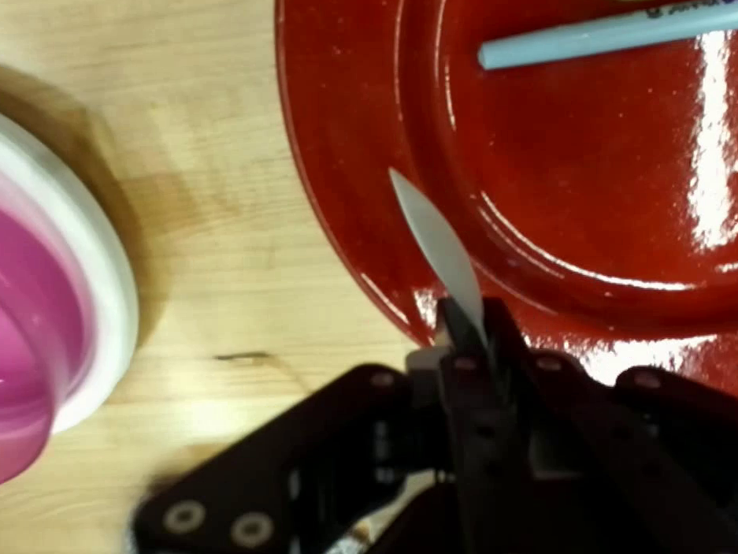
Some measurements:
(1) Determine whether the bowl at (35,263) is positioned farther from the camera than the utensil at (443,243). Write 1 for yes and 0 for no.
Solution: 1
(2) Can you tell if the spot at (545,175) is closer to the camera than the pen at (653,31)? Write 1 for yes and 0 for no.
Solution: 0
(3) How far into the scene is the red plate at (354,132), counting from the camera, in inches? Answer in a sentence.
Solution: The distance from the camera to the red plate at (354,132) is 7.1 inches.
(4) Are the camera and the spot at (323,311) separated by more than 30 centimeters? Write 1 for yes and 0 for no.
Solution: 0
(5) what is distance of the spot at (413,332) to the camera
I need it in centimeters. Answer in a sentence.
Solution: Seen from the camera, the spot at (413,332) lies at a depth of 20.3 centimeters.
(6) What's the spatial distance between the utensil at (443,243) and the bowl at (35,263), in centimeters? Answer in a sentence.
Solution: The utensil at (443,243) and the bowl at (35,263) are 14.5 centimeters apart.
